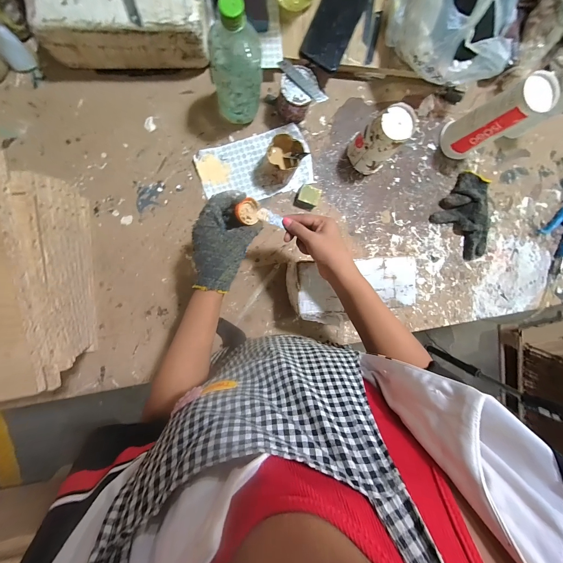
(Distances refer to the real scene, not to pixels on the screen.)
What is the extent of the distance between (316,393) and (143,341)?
41.0 centimetres

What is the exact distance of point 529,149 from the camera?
608mm

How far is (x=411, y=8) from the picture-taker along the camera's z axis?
0.44 m

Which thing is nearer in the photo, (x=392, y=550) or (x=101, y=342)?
(x=392, y=550)

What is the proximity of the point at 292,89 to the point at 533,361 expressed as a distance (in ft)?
6.01

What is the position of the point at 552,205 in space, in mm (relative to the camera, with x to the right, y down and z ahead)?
(654, -184, 617)

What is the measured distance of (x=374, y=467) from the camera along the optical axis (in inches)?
7.58

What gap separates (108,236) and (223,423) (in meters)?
0.45

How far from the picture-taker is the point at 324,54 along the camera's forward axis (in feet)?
1.58

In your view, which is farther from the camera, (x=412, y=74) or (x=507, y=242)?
(x=507, y=242)

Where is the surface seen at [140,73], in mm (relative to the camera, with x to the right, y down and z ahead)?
(-265, -392, 482)

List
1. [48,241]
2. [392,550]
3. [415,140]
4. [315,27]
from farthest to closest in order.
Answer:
[415,140] → [315,27] → [48,241] → [392,550]

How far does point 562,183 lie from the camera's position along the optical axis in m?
0.62

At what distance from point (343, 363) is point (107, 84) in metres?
0.64

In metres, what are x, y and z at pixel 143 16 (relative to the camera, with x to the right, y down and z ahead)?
(-0.208, -0.399, 0.386)

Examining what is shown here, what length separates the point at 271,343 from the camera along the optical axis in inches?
13.58

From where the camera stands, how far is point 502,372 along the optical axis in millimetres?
1582

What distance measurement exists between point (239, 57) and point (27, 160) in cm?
42.8

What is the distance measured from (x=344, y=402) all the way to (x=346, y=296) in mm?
167

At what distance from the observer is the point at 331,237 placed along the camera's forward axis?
37.5 cm

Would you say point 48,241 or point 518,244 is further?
point 518,244

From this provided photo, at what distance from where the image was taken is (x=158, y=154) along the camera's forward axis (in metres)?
0.50

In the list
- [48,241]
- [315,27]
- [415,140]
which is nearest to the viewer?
[48,241]
